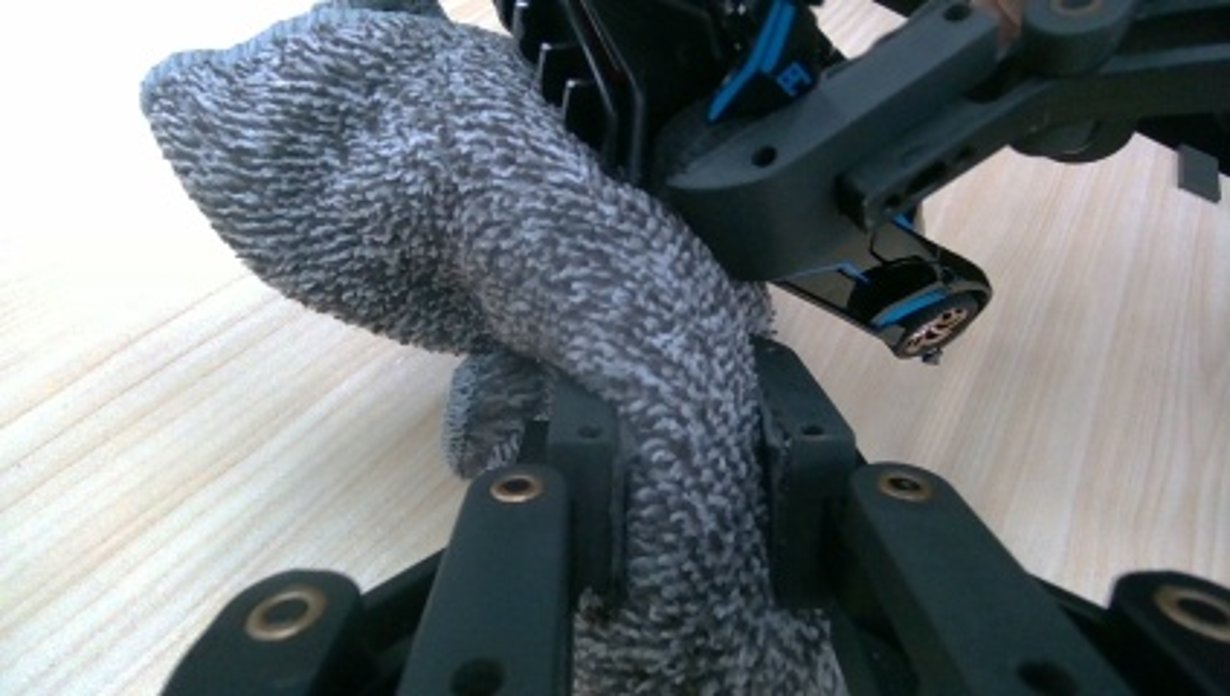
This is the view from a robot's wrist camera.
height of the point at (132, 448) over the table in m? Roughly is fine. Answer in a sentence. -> Relative to the table, the height of the point at (132, 448) is 0.00 meters.
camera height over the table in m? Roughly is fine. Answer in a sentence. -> The lens's height over the table is 0.18 meters.
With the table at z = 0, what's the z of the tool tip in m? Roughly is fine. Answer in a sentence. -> The tool tip's height over the table is 0.08 meters.
